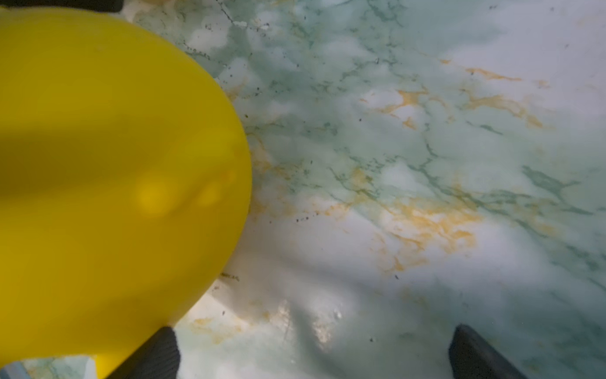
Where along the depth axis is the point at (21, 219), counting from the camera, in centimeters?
Estimated at 6.7 centimeters.
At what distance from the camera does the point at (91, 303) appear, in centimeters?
That's 7.8 centimeters.
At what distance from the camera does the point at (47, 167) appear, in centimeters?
Close to 6.8 centimeters.
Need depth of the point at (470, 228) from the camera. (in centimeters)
About 10.8 centimeters.
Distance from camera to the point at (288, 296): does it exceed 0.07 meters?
yep
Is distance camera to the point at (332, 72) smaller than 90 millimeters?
nope
